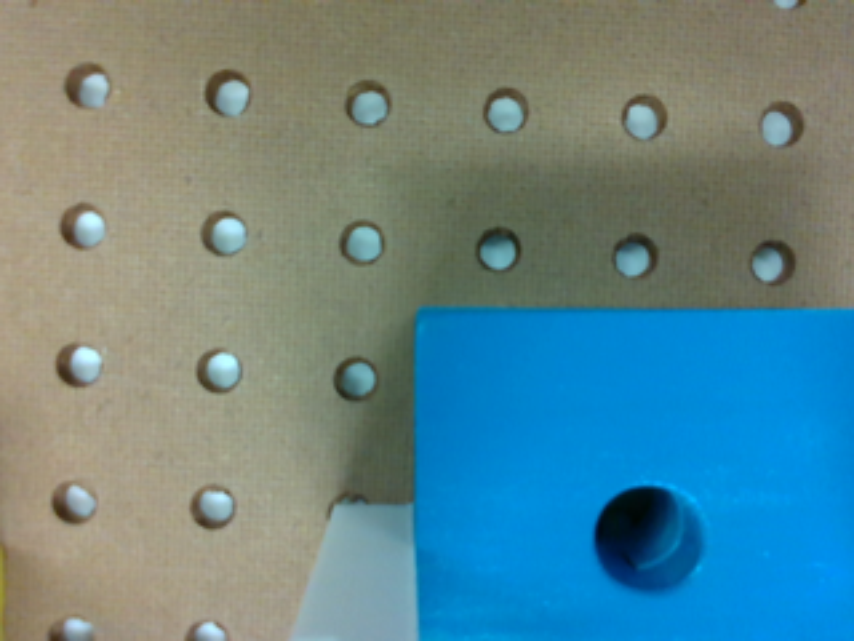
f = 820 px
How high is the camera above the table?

It's 15.1 cm up.

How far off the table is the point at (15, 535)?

Its height is 0.0 cm.

